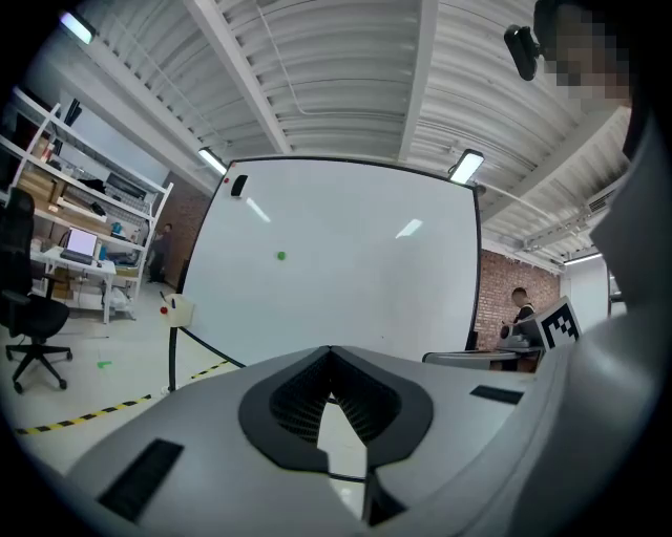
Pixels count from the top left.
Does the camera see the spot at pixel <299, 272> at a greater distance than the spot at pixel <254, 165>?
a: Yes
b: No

b

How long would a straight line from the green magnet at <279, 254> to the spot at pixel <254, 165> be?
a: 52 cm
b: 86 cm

a

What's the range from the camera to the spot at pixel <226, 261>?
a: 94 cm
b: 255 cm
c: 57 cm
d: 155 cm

c

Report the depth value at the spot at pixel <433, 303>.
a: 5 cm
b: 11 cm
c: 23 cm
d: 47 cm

d

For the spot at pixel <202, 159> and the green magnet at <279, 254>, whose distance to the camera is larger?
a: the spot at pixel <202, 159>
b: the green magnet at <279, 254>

a

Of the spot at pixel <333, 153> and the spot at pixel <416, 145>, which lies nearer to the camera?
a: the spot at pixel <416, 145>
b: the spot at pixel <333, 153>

a

